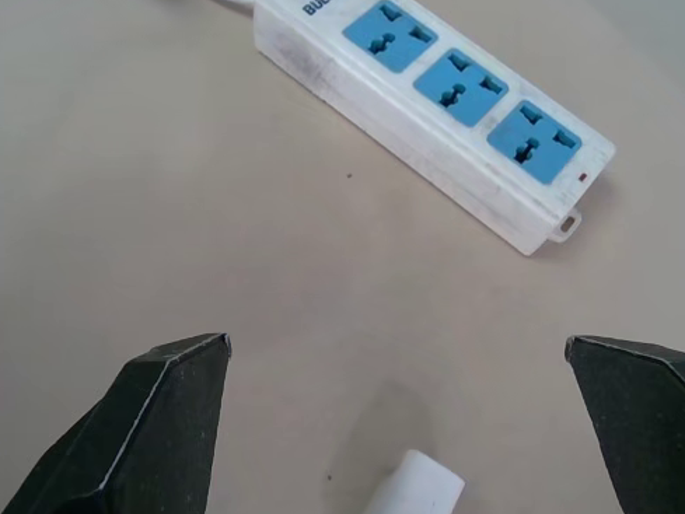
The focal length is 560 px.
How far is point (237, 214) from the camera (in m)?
0.242
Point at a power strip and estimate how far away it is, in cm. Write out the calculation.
Position in the image: (472, 126)
Edges: (388, 149), (470, 41)
Span in pixels = √((470 - 388)² + (149 - 41)²) = 136 px
Real span ≈ 6.3 cm
Distance from the camera = focal length × real span / span in pixels = 560 × 6.3 / 136 = 25.9 cm
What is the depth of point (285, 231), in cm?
24.3
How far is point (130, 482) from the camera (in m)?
0.061
